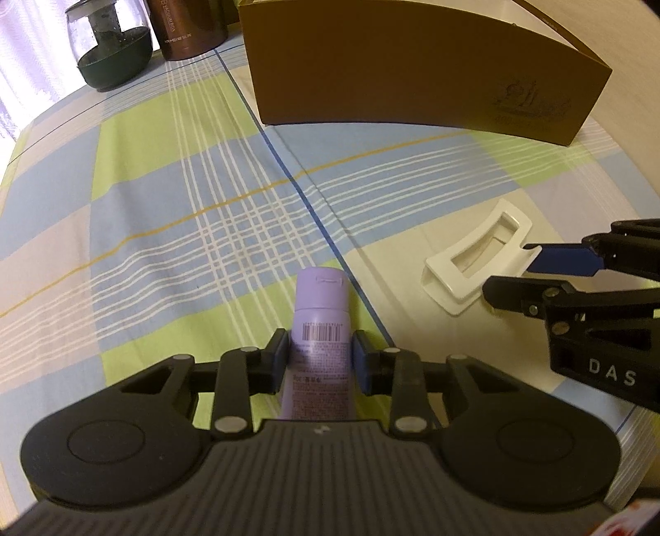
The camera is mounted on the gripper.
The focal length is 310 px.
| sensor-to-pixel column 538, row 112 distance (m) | 0.216 |
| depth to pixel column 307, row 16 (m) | 0.160 |
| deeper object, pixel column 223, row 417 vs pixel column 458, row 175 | pixel column 458, row 175 |
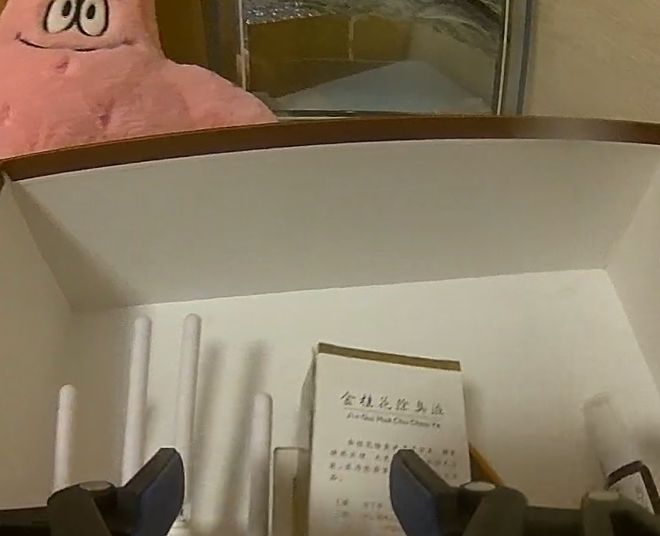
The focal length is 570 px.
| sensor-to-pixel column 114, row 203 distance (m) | 0.252 |
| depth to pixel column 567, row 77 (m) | 0.385 |
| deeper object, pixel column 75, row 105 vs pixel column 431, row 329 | pixel column 431, row 329 |
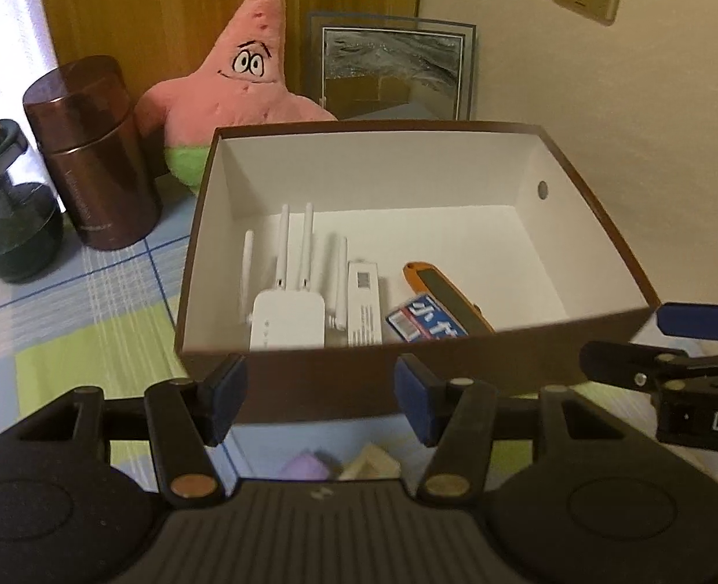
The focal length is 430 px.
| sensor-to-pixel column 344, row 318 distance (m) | 0.348 |
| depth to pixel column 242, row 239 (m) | 0.438 |
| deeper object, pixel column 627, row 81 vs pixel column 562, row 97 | pixel column 562, row 97 |
